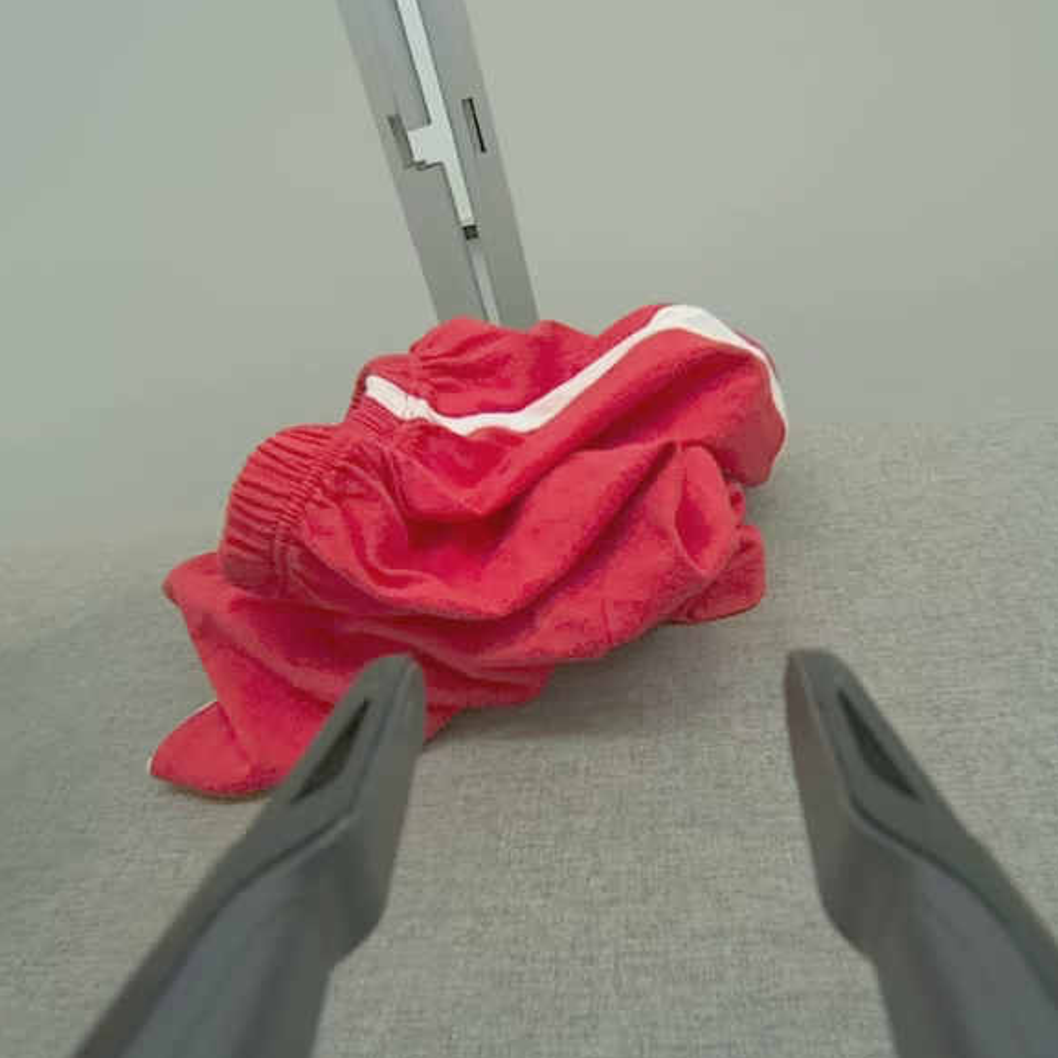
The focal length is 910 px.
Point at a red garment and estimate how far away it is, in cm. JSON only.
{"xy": [483, 528], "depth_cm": 25.5}
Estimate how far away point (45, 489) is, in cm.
84.3
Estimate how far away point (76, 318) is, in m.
0.744
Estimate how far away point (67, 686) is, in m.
0.337
